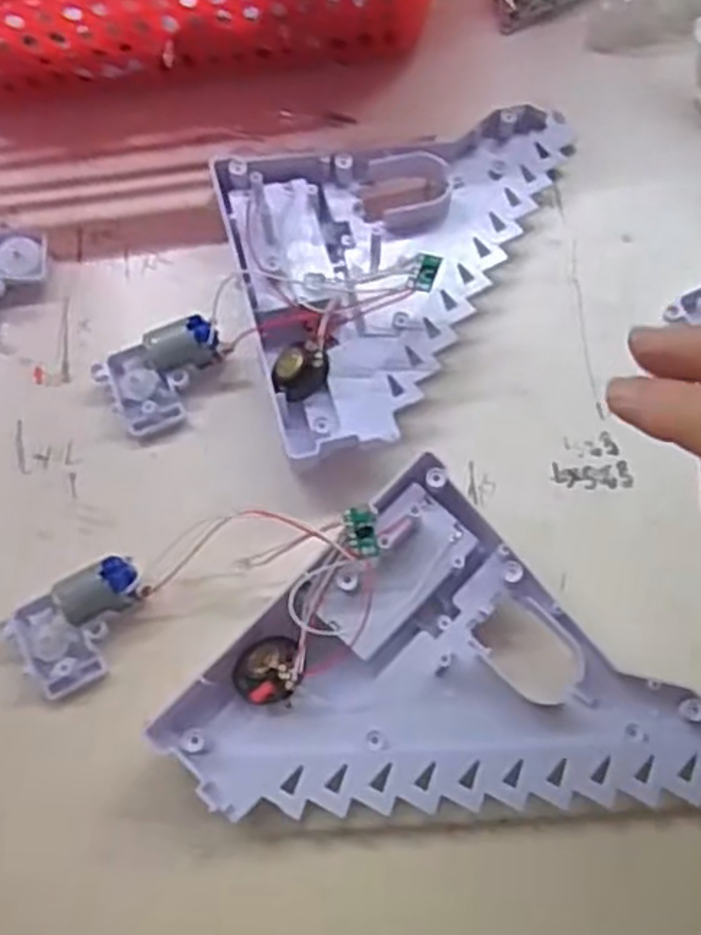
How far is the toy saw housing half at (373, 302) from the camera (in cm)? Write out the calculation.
Edges: (222, 222), (574, 134)
True size ≈ 15.1 cm
Size in the image = √((574 - 222)² + (222 - 134)²) = 363 px
Focal length ≈ 880 px
Distance = focal length × true size / size in the image = 880 × 15.1 / 363 = 36.6 cm
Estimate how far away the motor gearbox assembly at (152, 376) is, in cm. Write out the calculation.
Edges: (116, 409), (223, 343)
True size ≈ 5.1 cm
Size in the image = √((223 - 116)² + (409 - 343)²) = 126 px
Distance = focal length × true size / size in the image = 880 × 5.1 / 126 = 35.6 cm
